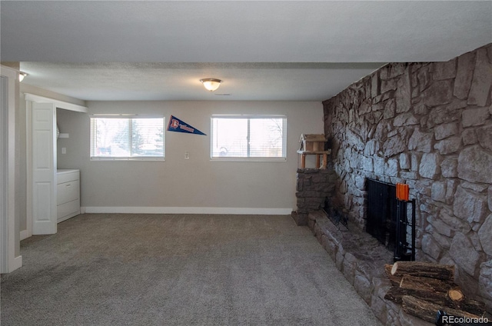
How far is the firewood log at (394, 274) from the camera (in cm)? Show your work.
Edge pixels: (387, 263), (399, 286)
Actual span ≈ 19.4 cm
Span in the image = √((399 − 387)² + (286 − 263)²) = 26 px
Focal length ≈ 300 px
Depth = focal length × actual span / span in the image = 300 × 19.4 / 26 = 223.8 cm
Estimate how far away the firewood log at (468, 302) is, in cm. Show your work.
Edge pixels: (447, 292), (484, 313)
Actual span ≈ 27.7 cm
Span in the image = √((484 − 447)² + (313 − 292)²) = 43 px
Depth = focal length × actual span / span in the image = 300 × 27.7 / 43 = 193.3 cm
